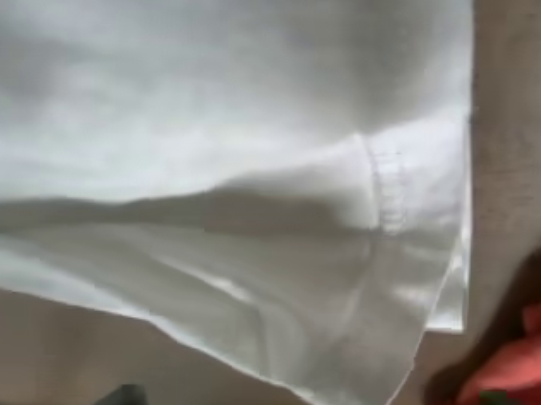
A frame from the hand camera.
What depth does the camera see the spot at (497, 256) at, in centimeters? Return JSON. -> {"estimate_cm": 15.2}
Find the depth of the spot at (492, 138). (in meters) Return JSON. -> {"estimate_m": 0.121}
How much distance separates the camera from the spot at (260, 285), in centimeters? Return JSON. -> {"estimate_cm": 16.5}
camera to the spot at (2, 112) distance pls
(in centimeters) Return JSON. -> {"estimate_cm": 14.3}
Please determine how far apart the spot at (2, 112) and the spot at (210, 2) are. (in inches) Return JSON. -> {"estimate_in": 2.6}
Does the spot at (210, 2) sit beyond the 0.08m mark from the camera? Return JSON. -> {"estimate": true}
